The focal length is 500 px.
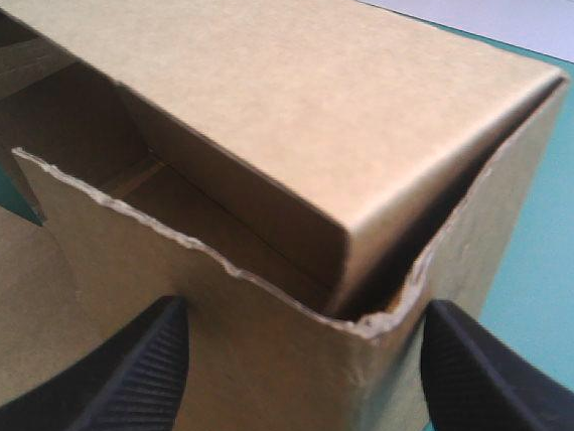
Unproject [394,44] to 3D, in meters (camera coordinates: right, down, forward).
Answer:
(0.032, -0.050, 0.145)

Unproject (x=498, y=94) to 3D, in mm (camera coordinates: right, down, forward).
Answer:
(54, -31, 126)

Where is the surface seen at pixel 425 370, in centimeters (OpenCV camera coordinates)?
(3.3, 3.6, 11.8)

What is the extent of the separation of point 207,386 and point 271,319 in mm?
60

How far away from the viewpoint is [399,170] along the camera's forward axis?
0.358 feet

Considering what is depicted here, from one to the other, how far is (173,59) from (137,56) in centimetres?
1.1

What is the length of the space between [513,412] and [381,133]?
66 mm

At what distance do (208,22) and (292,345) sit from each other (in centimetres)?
10.8

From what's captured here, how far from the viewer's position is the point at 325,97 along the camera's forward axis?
129mm

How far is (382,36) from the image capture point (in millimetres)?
149

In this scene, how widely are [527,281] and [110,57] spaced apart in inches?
10.02

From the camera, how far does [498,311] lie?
11.04 inches

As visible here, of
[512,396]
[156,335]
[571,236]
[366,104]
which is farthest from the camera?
[571,236]

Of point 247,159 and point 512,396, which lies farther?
point 247,159

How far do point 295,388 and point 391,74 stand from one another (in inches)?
3.34

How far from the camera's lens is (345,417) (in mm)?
108

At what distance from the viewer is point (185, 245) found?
0.352 feet

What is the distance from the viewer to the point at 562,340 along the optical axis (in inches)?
10.50

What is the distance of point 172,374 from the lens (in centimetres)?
11.0

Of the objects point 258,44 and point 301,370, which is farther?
point 258,44

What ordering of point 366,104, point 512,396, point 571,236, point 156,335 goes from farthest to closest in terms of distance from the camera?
point 571,236, point 366,104, point 156,335, point 512,396

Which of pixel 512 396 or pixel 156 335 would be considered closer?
pixel 512 396

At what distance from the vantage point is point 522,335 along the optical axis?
27.1 cm
